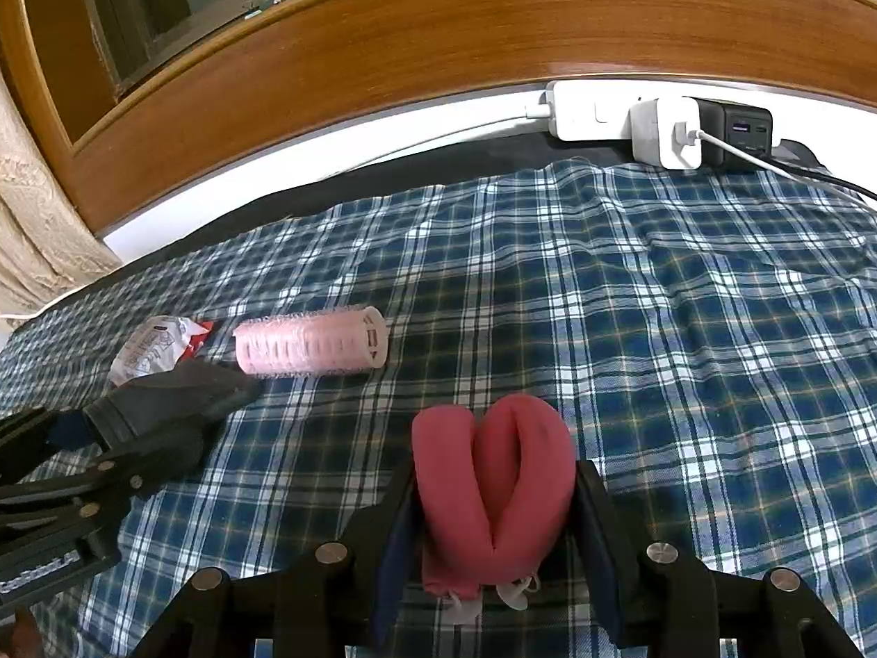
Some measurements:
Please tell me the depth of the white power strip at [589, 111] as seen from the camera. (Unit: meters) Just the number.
0.246
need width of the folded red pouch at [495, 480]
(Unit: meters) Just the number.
0.037
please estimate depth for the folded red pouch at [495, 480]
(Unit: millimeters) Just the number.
104
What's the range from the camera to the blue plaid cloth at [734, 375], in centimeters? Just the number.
14.1
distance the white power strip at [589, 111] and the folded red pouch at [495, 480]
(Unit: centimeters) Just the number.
25.0
